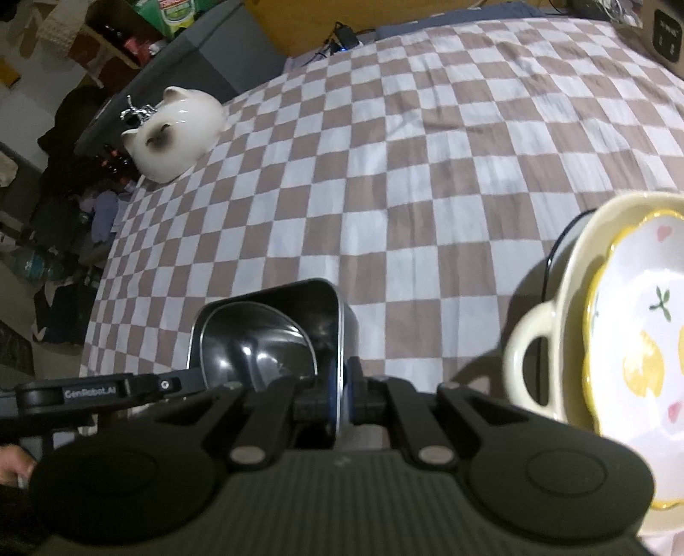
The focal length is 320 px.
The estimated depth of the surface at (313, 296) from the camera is 19.2 centimeters.
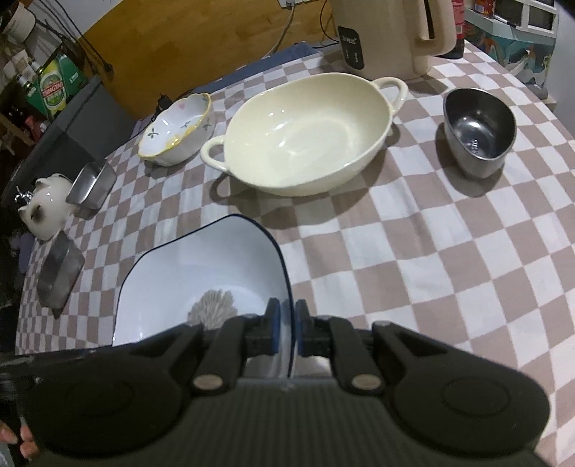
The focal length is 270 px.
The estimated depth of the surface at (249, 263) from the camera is 18.1 centimeters.
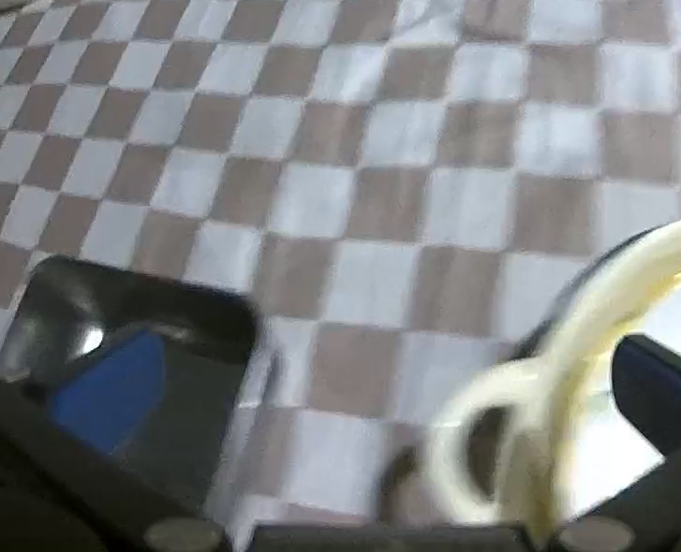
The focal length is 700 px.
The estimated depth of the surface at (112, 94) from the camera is 43.2 centimeters.
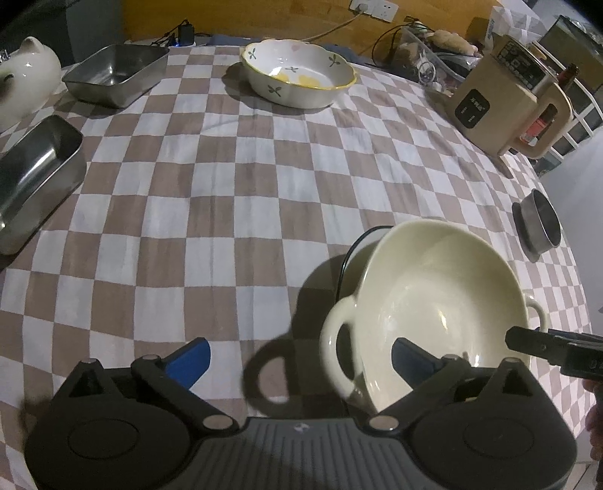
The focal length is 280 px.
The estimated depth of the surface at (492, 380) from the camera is 7.0 centimeters.
